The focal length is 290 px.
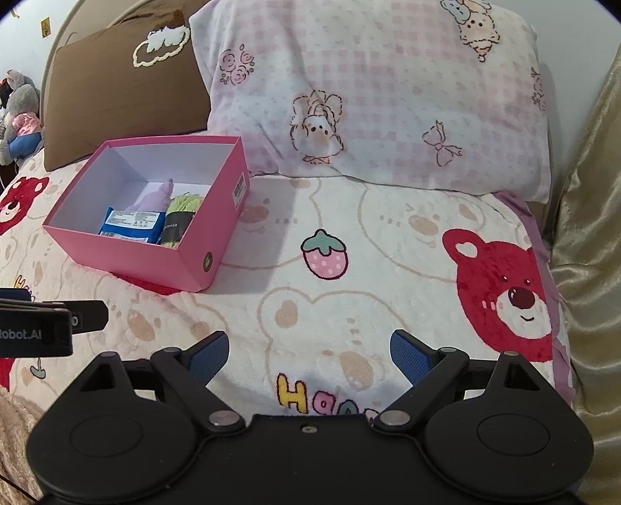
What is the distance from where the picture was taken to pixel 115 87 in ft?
1.463

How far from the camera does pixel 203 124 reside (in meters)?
0.536

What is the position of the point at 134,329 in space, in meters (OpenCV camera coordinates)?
(-0.229, 0.079, 0.325)

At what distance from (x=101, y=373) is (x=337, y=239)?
0.366 meters

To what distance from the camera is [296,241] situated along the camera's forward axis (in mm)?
412

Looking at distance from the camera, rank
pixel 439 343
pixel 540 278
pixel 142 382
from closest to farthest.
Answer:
pixel 142 382 < pixel 439 343 < pixel 540 278

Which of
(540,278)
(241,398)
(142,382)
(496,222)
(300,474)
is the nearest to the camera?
(300,474)

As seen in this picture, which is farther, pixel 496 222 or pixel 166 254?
pixel 496 222

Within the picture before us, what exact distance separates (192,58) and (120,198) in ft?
1.012

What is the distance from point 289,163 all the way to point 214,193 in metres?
0.177

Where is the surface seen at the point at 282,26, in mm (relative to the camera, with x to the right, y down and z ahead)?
(-43, -395, 348)

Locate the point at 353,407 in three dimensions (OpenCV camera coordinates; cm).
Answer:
(4.7, 14.8, 28.2)

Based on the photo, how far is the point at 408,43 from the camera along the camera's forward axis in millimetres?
338

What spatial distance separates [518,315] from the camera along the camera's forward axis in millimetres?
329

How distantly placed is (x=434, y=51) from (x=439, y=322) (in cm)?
42.1

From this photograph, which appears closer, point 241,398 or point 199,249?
point 241,398

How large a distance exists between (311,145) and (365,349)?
1.065 feet

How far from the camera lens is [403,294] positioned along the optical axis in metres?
0.361

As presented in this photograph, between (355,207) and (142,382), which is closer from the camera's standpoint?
(142,382)

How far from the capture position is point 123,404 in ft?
0.177

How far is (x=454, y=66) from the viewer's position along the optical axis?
34.0 cm

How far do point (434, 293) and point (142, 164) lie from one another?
1.739ft

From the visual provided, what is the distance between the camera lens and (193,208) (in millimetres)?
343
